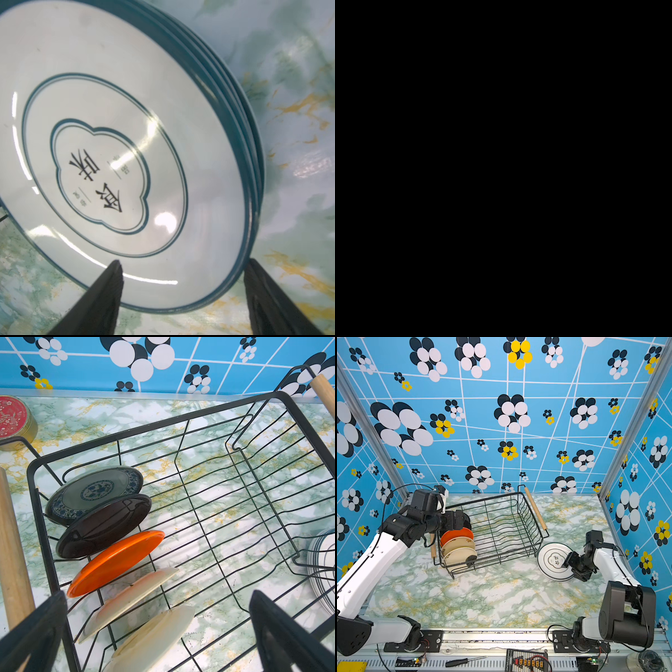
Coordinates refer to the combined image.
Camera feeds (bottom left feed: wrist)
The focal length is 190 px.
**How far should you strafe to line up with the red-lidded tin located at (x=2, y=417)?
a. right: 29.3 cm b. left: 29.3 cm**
b

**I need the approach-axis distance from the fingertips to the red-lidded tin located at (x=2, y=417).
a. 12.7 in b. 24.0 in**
a

